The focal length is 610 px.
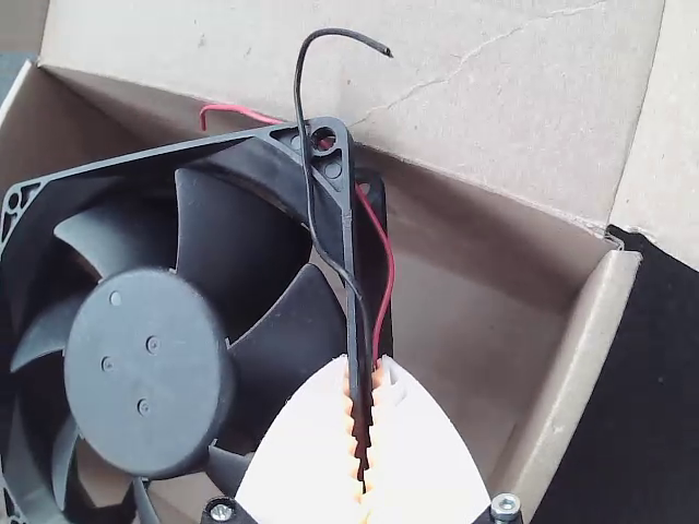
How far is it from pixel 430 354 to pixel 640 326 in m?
0.074

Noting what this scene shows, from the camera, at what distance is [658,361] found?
179 millimetres

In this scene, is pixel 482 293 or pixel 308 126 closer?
pixel 308 126

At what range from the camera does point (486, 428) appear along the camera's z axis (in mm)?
194

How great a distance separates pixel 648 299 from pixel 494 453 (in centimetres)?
7.4

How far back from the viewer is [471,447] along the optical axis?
0.639 feet

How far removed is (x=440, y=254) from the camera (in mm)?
205

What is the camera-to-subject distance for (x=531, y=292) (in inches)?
7.62

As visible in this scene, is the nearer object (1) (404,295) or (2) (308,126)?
(2) (308,126)

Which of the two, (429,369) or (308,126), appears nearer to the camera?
(308,126)

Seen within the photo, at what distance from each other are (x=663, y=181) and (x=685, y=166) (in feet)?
0.037

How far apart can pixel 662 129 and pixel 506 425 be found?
11.8 cm

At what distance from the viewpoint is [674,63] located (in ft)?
0.592

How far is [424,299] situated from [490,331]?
0.025m

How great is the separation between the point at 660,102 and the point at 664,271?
0.200ft

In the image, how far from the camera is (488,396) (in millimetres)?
195

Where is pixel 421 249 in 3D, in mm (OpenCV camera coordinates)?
(22, -9, 207)

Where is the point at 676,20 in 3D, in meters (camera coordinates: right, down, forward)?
(0.124, -0.099, 0.180)

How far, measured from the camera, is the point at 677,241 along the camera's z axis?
17.9 cm

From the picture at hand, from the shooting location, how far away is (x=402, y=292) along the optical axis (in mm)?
208

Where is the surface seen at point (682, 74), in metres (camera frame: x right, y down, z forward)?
(0.120, -0.074, 0.180)
